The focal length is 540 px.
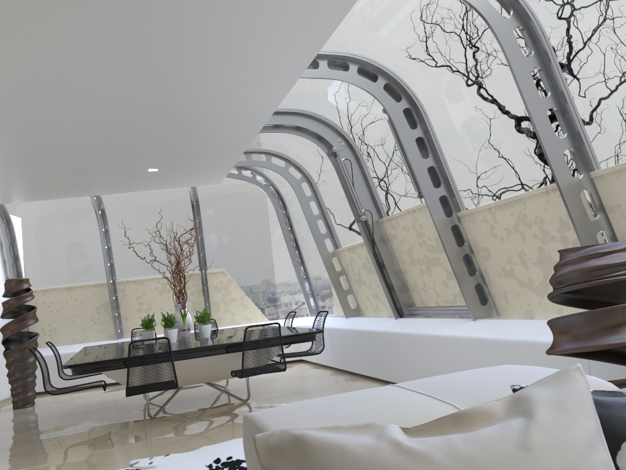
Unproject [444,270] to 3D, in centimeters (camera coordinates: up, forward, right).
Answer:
(-36, 560, 136)

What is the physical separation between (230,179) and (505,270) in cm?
538

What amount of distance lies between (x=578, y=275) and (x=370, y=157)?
12.5ft

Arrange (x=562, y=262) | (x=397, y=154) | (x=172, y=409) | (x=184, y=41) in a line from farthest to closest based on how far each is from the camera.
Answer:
(x=172, y=409) > (x=397, y=154) > (x=184, y=41) > (x=562, y=262)

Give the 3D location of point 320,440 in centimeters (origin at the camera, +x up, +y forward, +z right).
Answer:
(-34, 89, 1)

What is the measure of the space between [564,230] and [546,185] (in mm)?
360

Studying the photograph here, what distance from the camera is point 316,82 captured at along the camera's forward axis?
18.0ft

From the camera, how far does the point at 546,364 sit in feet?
12.6

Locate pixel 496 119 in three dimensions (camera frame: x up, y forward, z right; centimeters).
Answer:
(92, 430, 146)

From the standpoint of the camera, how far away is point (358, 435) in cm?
92

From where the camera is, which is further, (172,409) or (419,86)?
(172,409)

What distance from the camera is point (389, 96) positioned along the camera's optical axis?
5044mm

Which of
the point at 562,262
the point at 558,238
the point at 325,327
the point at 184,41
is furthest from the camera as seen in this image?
the point at 325,327

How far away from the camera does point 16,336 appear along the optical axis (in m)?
7.94

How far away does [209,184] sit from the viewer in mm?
8041

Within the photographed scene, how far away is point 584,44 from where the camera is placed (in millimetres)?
3413

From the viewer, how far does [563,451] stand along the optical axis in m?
0.81

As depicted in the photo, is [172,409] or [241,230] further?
[241,230]

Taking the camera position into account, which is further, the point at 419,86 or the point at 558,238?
the point at 419,86

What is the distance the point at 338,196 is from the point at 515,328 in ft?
11.6

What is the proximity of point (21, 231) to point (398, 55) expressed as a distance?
7.20 metres

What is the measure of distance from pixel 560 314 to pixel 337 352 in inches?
149

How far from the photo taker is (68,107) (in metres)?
4.52
